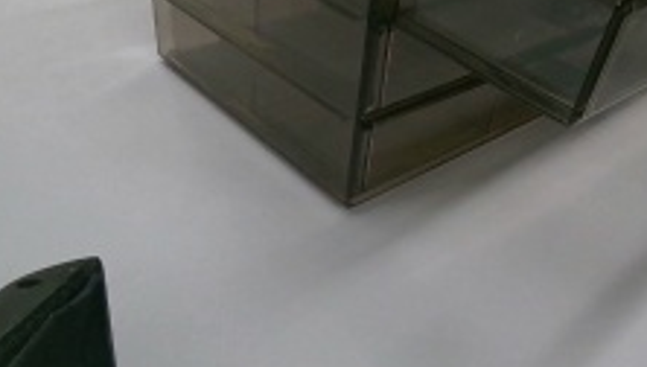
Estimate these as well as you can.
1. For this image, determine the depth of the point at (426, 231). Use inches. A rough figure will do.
9 inches
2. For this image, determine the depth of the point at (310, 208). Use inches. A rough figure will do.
9 inches
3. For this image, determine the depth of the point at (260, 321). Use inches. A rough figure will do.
7 inches
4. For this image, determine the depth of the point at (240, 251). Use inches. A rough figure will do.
8 inches
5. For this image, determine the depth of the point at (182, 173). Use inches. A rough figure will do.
9 inches
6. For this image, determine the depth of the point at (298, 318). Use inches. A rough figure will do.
7 inches
